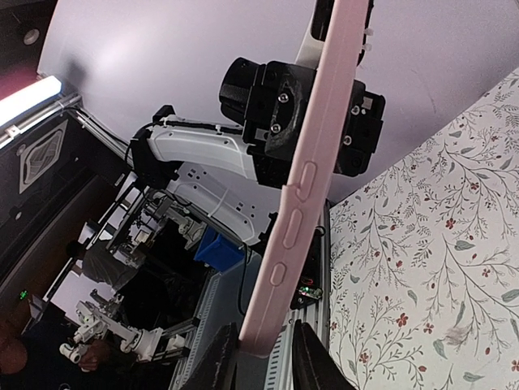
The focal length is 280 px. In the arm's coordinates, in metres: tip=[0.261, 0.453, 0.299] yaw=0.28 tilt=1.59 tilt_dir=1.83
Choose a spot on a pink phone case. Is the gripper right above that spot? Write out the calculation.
Pink phone case: at (305, 191)
Spot straight below the gripper: below the image
Offset right in the image: about 0.048 m
Offset up in the image: about 0.008 m
Image right, in the arm's axes = (cos(yaw), sin(yaw)) = (cos(0.28), sin(0.28)) = (0.961, 0.276)
Image up, in the arm's axes = (-sin(yaw), cos(yaw)) = (-0.276, 0.961)
Move = offset right * image right + offset up * image up = 0.048 * (0.961, 0.276) + 0.008 * (-0.276, 0.961) = (0.044, 0.021) m
Target = tip + move = (0.261, 0.453) + (0.044, 0.021) = (0.305, 0.474) m
Length of the move = sqrt(0.044^2 + 0.021^2) = 0.049 m
Lined up (within 0.02 m)? 0.049 >= 0.02, so no
